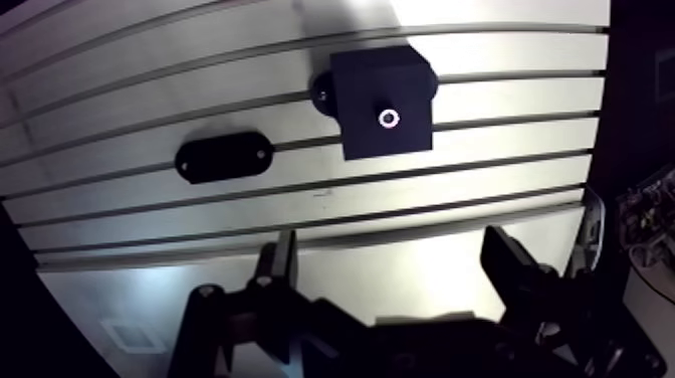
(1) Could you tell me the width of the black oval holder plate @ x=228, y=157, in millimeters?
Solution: That'd be about 43 millimeters.
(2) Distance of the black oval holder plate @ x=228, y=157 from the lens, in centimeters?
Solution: 37.0 centimeters.
